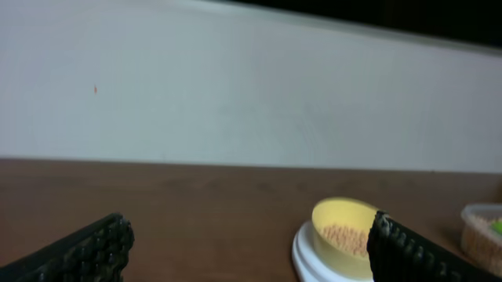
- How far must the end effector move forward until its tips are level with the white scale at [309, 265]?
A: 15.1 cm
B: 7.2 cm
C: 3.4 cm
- A: 15.1 cm
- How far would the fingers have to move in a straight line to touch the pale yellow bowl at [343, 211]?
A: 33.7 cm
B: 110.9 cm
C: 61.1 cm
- A: 33.7 cm
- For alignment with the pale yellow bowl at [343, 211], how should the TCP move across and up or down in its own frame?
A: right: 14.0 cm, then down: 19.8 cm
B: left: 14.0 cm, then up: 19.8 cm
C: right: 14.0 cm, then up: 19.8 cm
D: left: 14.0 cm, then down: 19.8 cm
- A: right: 14.0 cm, then down: 19.8 cm
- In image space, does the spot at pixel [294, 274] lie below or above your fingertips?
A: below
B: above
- A: below
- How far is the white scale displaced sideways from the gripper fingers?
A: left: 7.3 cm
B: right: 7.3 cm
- B: right: 7.3 cm
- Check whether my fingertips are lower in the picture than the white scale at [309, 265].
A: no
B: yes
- A: no
